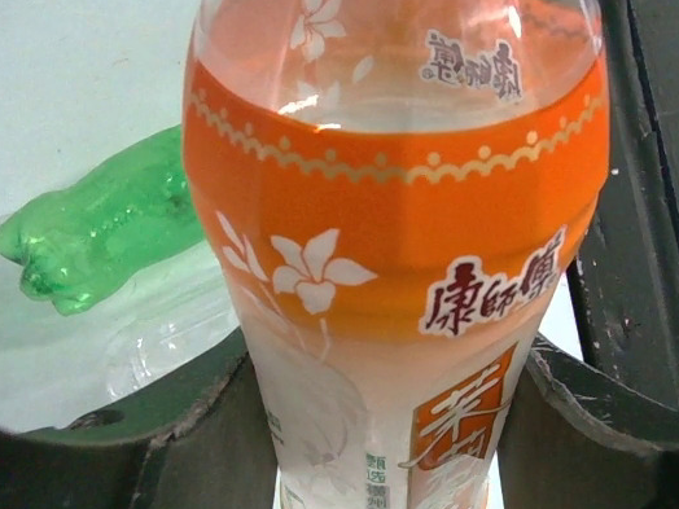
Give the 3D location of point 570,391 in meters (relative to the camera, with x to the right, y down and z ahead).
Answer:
(0.036, 0.021, 0.082)

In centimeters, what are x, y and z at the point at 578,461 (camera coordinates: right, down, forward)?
(2.9, 2.5, 6.4)

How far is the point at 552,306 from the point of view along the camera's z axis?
0.30m

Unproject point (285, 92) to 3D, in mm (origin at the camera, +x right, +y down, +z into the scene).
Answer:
(-6, -18, 64)

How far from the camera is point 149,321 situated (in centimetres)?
33.0

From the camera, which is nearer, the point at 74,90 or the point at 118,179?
the point at 118,179

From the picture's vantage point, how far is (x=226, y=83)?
6.6cm

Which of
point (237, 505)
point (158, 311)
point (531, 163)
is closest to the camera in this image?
point (531, 163)

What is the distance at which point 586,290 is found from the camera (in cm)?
29.8

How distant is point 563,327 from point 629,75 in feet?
0.49

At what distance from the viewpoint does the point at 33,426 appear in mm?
335

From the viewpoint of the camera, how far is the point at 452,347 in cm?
7.3

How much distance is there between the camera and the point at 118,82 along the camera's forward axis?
0.34 meters

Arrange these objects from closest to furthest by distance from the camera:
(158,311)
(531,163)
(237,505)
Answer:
(531,163) < (237,505) < (158,311)

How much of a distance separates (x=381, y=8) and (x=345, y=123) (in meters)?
0.01

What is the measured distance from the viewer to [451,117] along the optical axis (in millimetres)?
60

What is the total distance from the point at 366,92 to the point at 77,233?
9.96 inches

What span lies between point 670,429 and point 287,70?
0.204 ft

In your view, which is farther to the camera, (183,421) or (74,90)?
(74,90)

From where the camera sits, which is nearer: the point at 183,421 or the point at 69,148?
the point at 183,421

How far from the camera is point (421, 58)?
6.2cm

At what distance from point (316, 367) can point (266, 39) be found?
0.143ft

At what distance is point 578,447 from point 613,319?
262 millimetres
